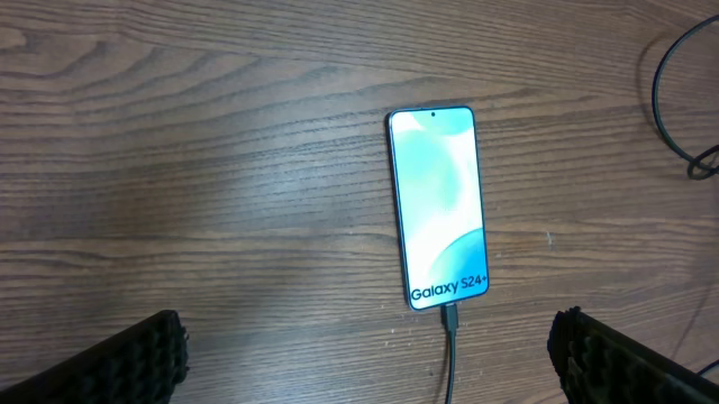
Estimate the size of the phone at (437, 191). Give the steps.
Physical span ≈ 15.5 cm
Endpoints: (429, 109), (450, 302)
Span in the image = √((450 - 429)² + (302 - 109)²) = 194 px
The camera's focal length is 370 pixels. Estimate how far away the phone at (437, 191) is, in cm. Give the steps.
Distance from the camera = focal length × physical span / span in the image = 370 × 15.5 / 194 = 29.6 cm
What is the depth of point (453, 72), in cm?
29.6
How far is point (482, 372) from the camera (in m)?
0.320
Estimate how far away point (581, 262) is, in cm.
35.0
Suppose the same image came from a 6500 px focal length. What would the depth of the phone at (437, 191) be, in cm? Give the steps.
Distance from the camera = focal length × physical span / span in the image = 6500 × 15.5 / 194 = 519.3 cm
